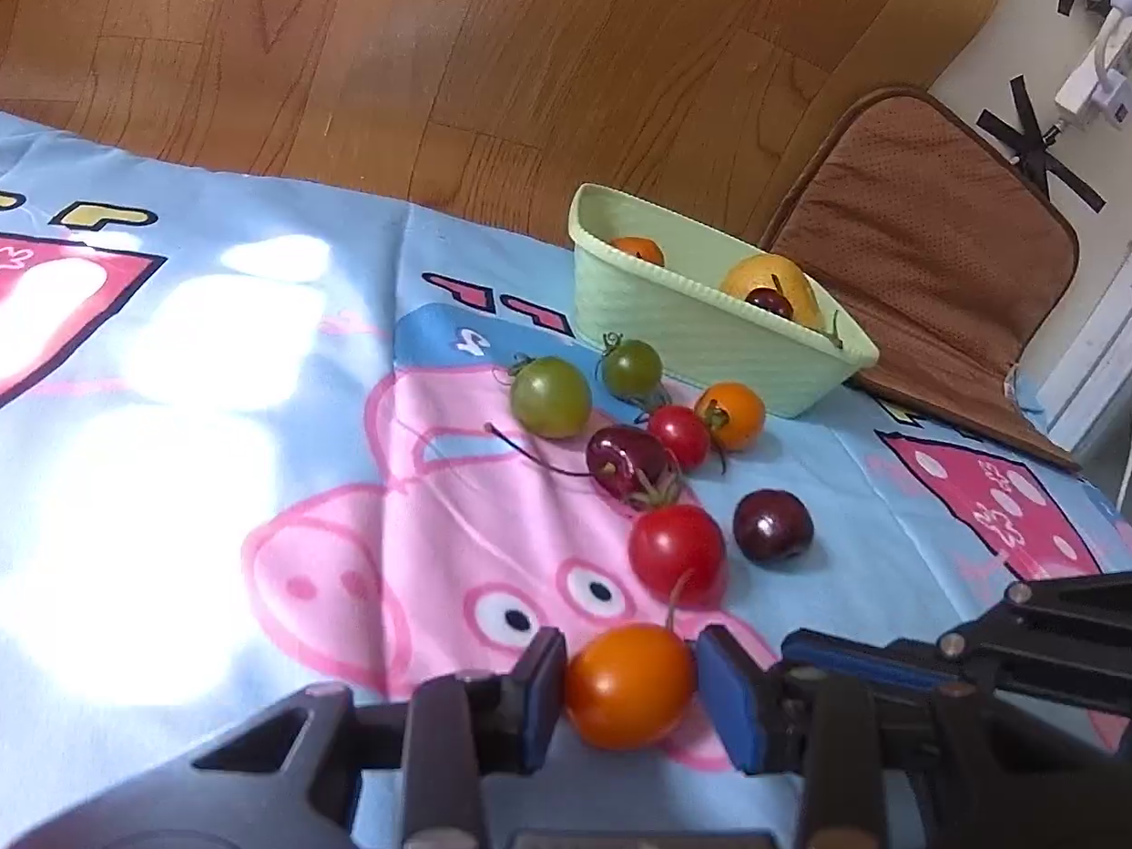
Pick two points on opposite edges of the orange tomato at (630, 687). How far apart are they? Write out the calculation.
True size ~ 2.8 cm
Endpoints: (629, 624), (632, 750)
Apparent size = sqrt((632 - 629)**2 + (750 - 624)**2) = 126 px
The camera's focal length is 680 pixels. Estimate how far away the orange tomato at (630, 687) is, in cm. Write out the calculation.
Depth = focal length * true size / apparent size = 680 * 2.8 / 126 = 15.1 cm
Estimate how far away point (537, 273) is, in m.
0.381
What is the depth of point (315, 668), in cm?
13.6
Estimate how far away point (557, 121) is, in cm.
43.1
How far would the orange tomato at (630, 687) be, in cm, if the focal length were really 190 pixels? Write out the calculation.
Depth = focal length * true size / apparent size = 190 * 2.8 / 126 = 4.2 cm
